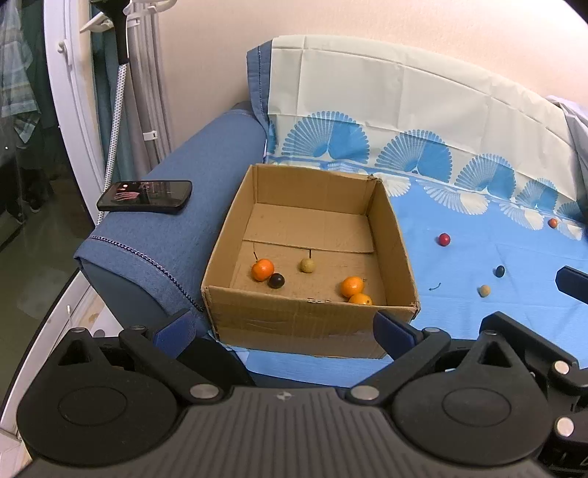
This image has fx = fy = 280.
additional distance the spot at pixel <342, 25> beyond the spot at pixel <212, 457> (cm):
63.5
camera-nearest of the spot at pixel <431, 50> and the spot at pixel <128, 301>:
spot at pixel <128, 301>
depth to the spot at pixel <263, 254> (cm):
50.7
